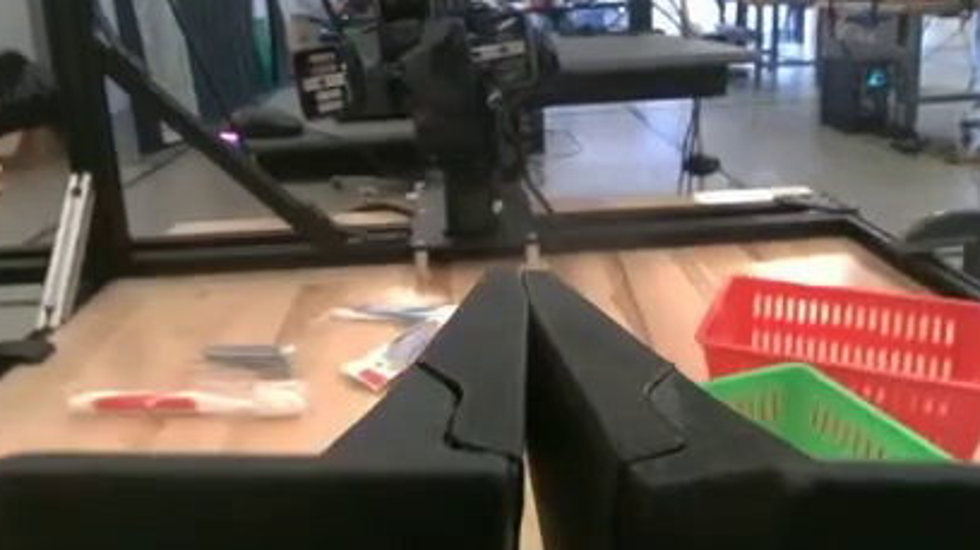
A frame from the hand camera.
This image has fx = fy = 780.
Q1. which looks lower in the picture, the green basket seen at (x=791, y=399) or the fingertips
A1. The green basket seen at (x=791, y=399) is lower in the picture.

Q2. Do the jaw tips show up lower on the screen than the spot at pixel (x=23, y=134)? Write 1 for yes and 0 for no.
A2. 1.

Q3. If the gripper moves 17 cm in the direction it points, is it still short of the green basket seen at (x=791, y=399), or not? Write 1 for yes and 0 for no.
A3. 1

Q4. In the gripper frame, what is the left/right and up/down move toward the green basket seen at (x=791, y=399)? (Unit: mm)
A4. You'd move 166 mm to the right and 205 mm down.

